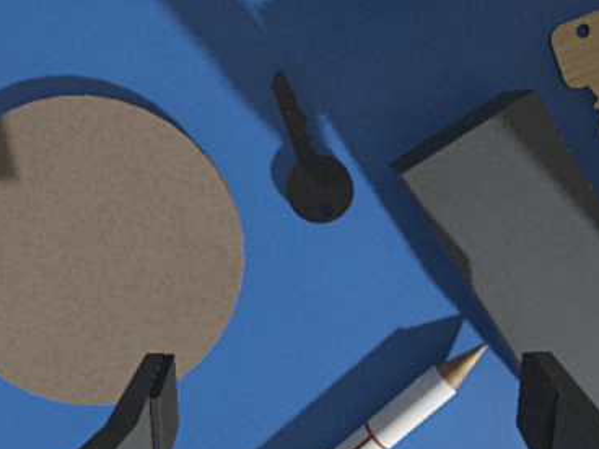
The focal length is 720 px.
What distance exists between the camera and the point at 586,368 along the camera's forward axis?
0.18m

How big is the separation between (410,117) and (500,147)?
36 millimetres

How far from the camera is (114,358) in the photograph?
21.5 centimetres

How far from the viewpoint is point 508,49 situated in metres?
0.20

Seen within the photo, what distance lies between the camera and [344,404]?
22.0 cm

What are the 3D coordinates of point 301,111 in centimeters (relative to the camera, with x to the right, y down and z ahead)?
(0.1, -3.3, 20.6)

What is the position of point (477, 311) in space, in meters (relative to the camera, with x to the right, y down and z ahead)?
(0.053, 0.026, 0.214)

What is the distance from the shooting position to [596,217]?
178mm

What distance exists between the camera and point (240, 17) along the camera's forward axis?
0.20 metres

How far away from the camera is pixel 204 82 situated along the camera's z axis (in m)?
0.20

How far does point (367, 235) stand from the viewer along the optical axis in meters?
0.21

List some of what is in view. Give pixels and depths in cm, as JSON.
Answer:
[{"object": "block", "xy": [547, 257], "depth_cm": 18.0}, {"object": "coaster", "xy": [83, 246], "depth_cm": 21.0}, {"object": "key", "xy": [311, 168], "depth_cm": 20.5}]
